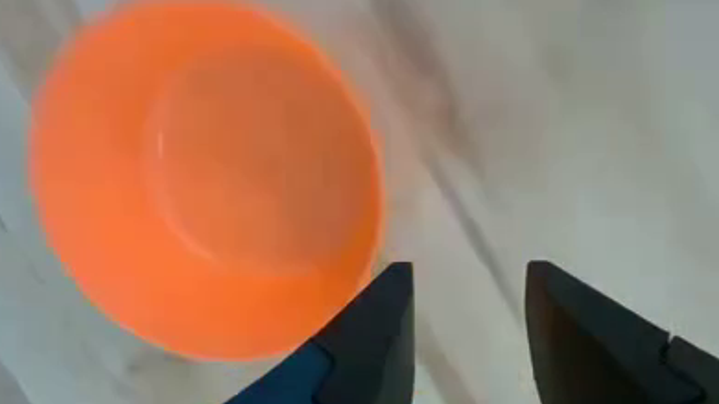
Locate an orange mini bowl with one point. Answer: (205, 166)
